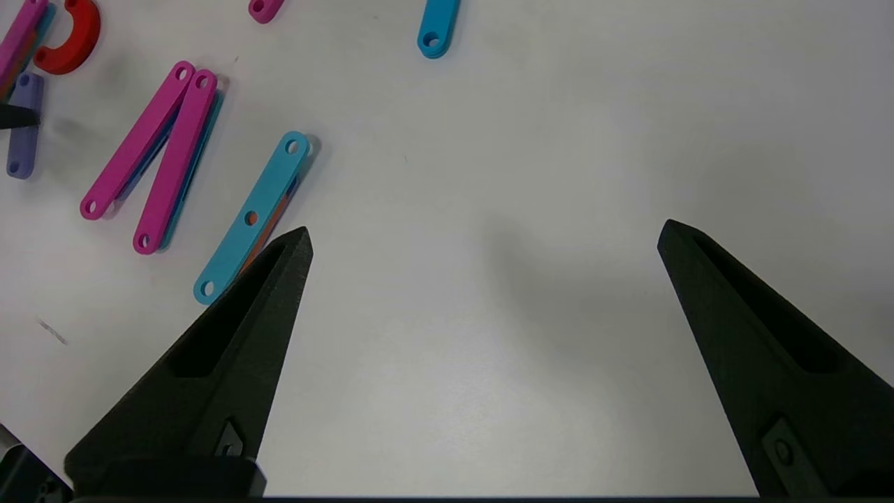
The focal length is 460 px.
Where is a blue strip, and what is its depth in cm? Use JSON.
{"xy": [281, 173], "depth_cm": 27.2}
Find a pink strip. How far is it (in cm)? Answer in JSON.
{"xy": [203, 84], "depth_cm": 30.5}
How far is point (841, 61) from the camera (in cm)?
21.4
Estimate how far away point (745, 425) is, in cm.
8.9
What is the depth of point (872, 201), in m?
0.20
